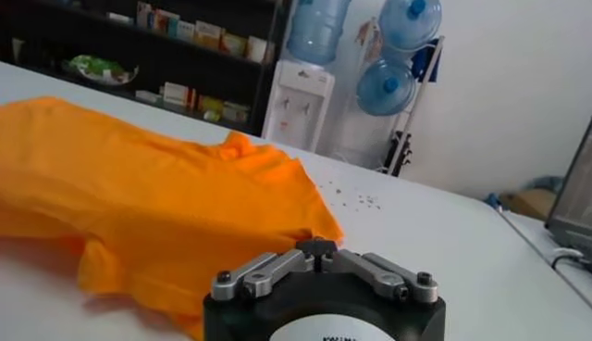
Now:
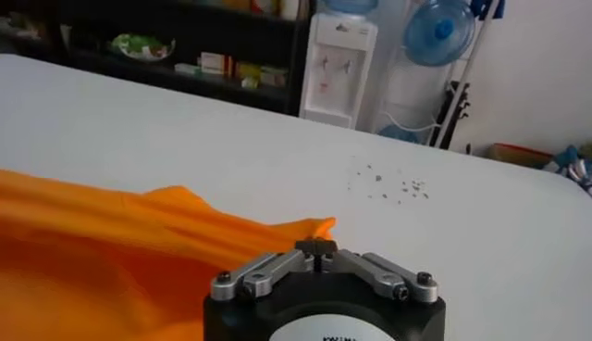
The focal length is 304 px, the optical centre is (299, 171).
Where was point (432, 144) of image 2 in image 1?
hidden
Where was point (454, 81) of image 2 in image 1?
[399, 130]
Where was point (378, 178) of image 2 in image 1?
[338, 191]
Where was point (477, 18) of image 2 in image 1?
[417, 79]
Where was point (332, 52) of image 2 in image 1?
[294, 94]
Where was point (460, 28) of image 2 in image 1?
[403, 85]
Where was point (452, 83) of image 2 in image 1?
[397, 133]
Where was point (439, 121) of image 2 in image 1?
[386, 165]
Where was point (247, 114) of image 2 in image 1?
[220, 132]
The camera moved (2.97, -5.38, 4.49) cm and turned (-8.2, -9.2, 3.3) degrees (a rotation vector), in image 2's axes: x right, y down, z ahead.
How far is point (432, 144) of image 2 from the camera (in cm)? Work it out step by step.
Match in image 1: hidden, so can't triangulate
Depth by eye ≈ 169.4 cm
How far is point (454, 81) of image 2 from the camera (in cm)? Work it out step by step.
Match in image 1: (399, 130)
Lens distortion: small
With the camera's turn undone = (399, 130) rotated by (8.2, 9.2, -3.3) degrees = (457, 72)
Parallax in y = 72 − 81 = -9 px, too small to triangulate
Depth by eye ≈ 163.5 cm
